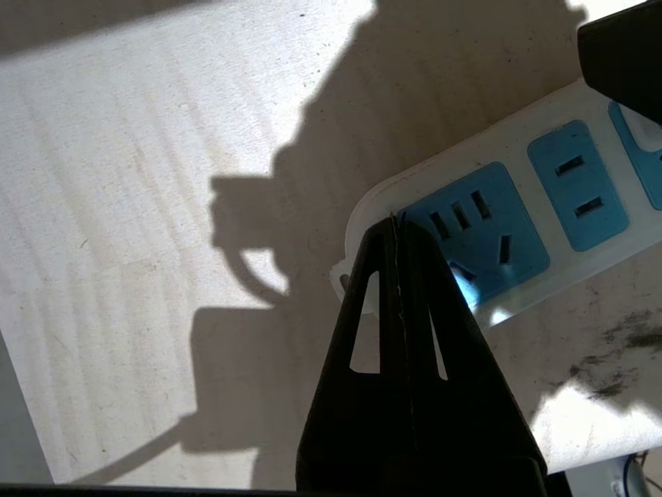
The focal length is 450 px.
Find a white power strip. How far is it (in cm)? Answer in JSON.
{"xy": [498, 145], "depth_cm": 13.5}
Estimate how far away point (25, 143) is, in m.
0.155
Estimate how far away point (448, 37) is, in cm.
14.3
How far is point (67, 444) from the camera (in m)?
0.179
